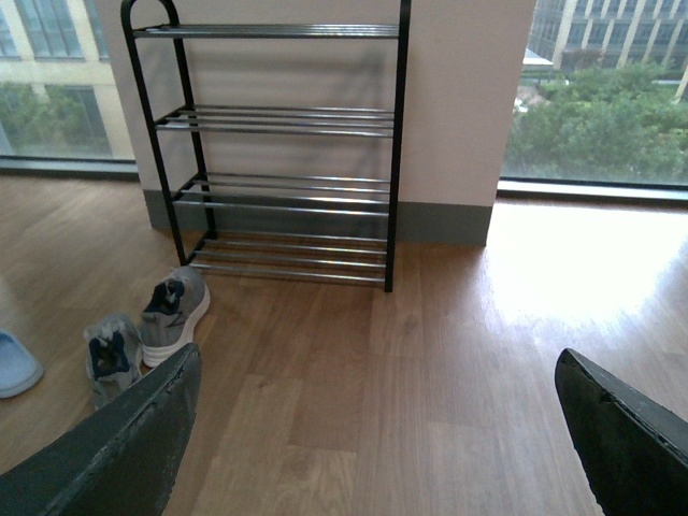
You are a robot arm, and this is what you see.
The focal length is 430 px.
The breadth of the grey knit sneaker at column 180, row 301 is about 9.3 cm.
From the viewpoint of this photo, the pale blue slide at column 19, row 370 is 73.6 cm away.
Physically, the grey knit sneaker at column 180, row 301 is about 19.1 cm in length.
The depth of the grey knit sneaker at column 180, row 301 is 77.8 cm.
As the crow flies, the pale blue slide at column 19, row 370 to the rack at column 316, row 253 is 63.8 cm.
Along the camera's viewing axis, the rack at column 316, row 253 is 108.1 cm out.
